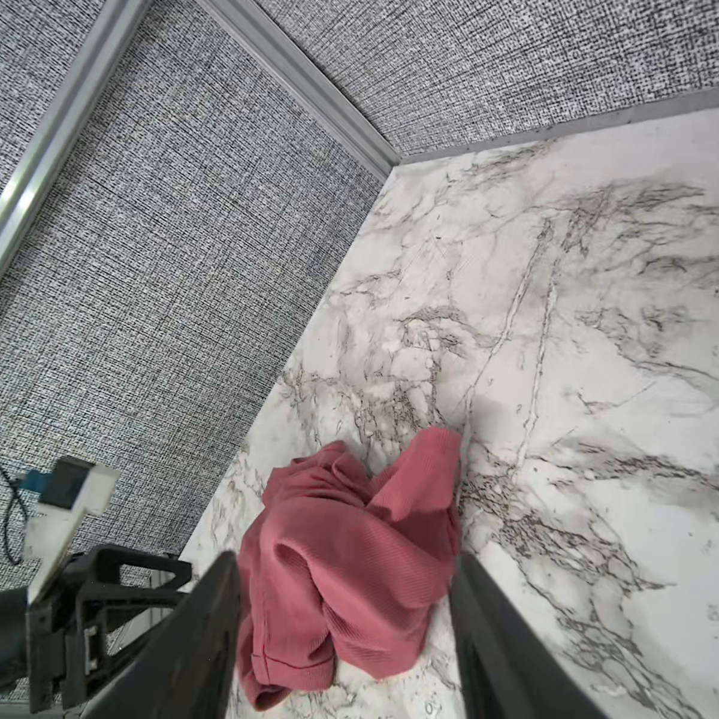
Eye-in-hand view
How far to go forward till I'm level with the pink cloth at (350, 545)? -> around 12.2 cm
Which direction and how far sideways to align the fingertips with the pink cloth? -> 0.4 cm to the right
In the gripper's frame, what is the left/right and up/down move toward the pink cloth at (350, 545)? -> 0.4 cm to the right, 14.5 cm down
